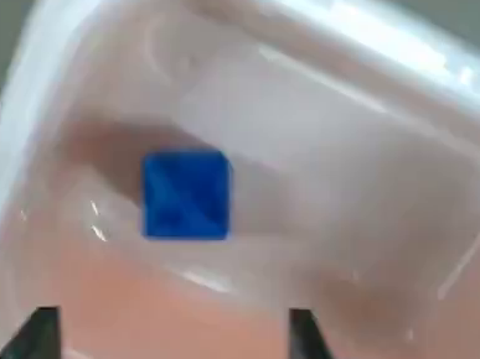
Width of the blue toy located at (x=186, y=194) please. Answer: About 0.057 metres across.
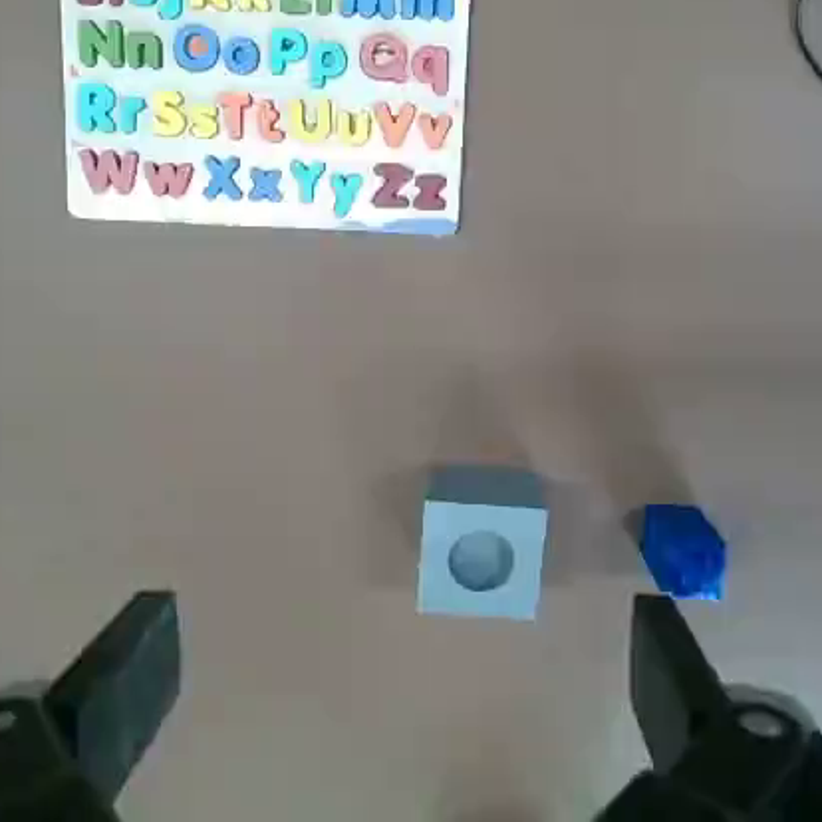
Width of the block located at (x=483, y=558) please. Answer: About 0.088 metres across.
